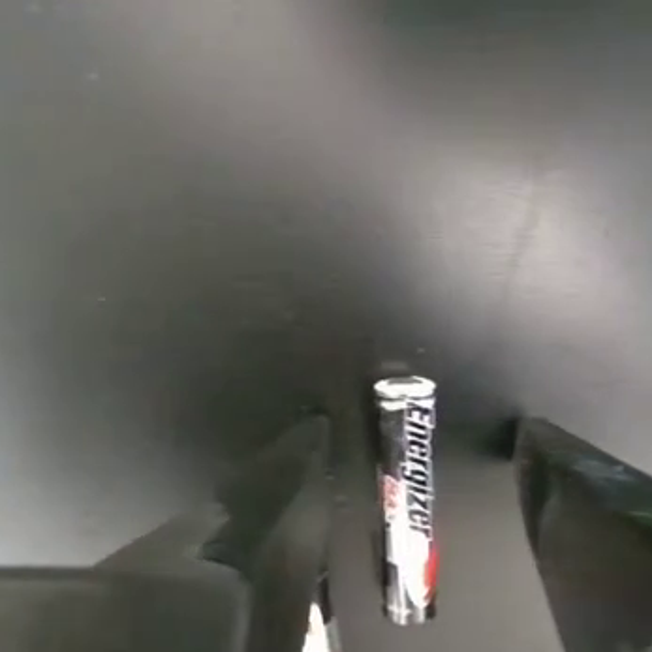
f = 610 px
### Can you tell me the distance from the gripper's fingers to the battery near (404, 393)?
The gap is 11 millimeters.

